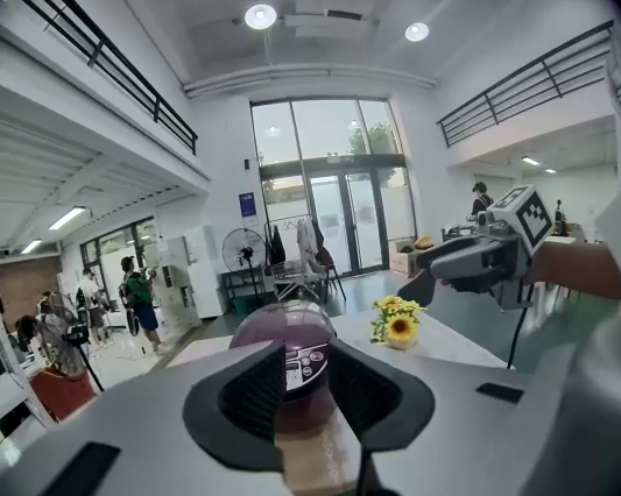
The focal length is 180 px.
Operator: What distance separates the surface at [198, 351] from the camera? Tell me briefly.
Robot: The depth is 0.67 m.
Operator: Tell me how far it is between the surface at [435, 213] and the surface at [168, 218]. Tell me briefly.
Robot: They're about 6.20 m apart.
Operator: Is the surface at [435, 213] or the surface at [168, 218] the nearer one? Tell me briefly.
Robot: The surface at [168, 218].
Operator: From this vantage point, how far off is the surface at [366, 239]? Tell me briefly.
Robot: 4.03 m.
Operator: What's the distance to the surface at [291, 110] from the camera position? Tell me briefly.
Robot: Roughly 3.59 m from the viewpoint.
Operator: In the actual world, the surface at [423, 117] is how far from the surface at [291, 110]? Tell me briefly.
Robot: Just about 3.53 m.
